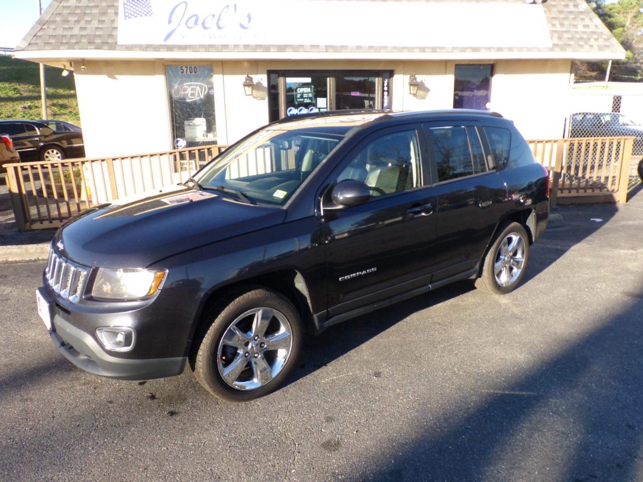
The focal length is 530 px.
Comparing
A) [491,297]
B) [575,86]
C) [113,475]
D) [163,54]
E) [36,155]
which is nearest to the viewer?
[113,475]

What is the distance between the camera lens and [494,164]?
16.5 feet

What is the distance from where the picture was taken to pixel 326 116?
4.86m

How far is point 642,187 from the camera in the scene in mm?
11469

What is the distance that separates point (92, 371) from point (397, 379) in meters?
2.02

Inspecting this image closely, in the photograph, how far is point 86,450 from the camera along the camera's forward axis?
3.07 metres

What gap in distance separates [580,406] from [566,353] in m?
0.77

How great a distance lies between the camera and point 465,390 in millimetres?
3639

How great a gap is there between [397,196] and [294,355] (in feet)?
4.80

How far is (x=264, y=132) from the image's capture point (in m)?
4.89

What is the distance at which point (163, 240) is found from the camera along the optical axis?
3203 mm

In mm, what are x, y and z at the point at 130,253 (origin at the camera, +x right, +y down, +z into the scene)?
(-1125, 75, 3119)

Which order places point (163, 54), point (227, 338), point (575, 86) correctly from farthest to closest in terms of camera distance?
point (575, 86)
point (163, 54)
point (227, 338)

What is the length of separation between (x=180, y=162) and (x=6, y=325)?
3.95 m

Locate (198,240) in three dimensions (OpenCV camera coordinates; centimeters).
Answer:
(-75, 0, 323)

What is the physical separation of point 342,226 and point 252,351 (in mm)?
1059

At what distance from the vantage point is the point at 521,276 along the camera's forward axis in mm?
5516

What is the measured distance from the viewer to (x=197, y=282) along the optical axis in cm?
314

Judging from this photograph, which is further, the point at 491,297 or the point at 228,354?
the point at 491,297

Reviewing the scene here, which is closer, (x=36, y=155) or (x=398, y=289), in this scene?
(x=398, y=289)

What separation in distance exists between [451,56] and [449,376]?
748 centimetres

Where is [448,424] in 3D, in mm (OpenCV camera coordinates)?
(783, 1129, 3270)

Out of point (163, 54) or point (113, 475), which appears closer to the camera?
point (113, 475)
